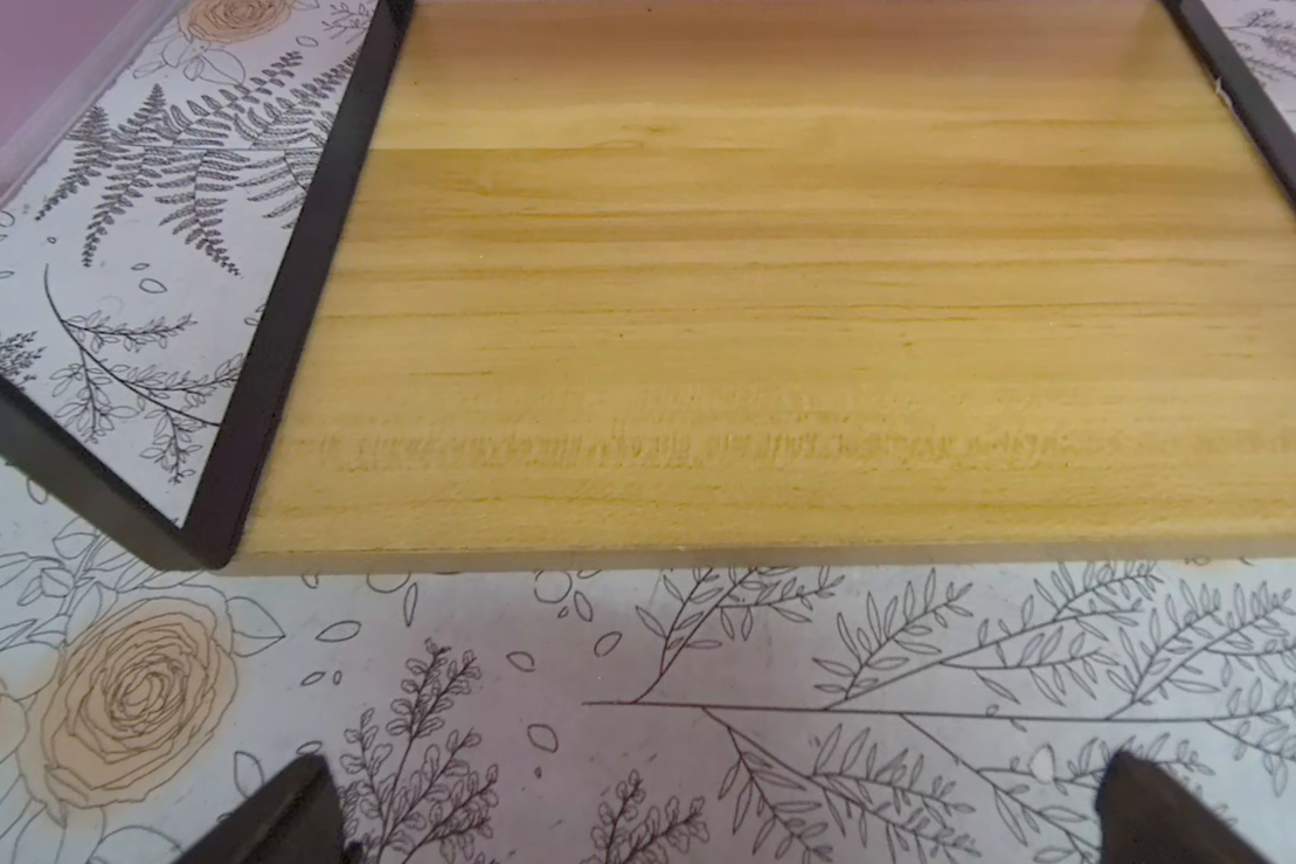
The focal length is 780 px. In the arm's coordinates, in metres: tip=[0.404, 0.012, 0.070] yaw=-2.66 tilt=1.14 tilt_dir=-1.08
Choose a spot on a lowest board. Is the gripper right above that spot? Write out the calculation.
Lowest board: pixel (856, 281)
Where the gripper would land: (738, 854)
Gap right in the picture ≈ 0.032 m
Gap up in the picture ≈ 0.122 m
Picture right, in the arm's axes = (cos(yaw), sin(yaw)) = (cos(-2.66), sin(-2.66)) = (-0.886, -0.463)
Picture up, in the arm's axes = (-sin(yaw), cos(yaw)) = (0.463, -0.886)
Move = gap right × picture right + gap up × picture up = 0.032 × (-0.886, -0.463) + 0.122 × (0.463, -0.886) = (0.028, -0.123) m
Goal = tip + move = (0.404, 0.012) + (0.028, -0.123) = (0.432, -0.111) m
Distance to move = √(0.028² + (-0.123)²) = 0.126 m
Lined up (within 0.02 m)? 0.126 ≥ 0.02, so no
